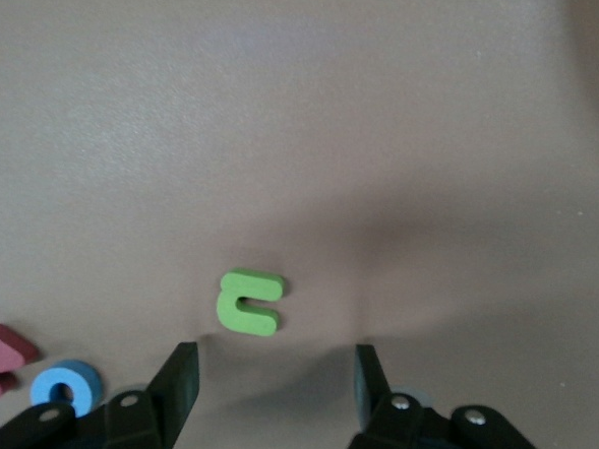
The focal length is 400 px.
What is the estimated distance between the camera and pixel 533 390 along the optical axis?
0.161 m

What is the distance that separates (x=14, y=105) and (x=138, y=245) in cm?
7.4

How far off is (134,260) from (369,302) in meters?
0.097

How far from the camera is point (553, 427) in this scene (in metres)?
0.163

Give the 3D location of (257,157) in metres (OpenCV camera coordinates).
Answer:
(-0.016, -0.026, 0.155)

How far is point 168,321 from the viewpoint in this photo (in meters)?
0.164

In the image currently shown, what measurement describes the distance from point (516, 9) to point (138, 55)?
145mm

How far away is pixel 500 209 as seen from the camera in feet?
0.503

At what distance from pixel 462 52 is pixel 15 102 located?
17.6 cm

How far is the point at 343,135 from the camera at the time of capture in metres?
0.152

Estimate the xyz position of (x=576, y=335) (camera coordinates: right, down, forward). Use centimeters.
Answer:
(11.3, 4.5, 15.8)

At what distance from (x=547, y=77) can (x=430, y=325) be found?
0.106m

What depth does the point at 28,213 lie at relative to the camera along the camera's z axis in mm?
161

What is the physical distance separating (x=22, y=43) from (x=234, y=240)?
0.113 meters

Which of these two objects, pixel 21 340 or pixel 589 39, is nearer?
pixel 589 39

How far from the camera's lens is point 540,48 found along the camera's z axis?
0.476 ft

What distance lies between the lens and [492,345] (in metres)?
0.160

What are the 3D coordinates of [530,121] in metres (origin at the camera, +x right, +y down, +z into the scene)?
(0.089, -0.040, 0.149)

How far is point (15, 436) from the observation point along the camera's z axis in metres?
0.100
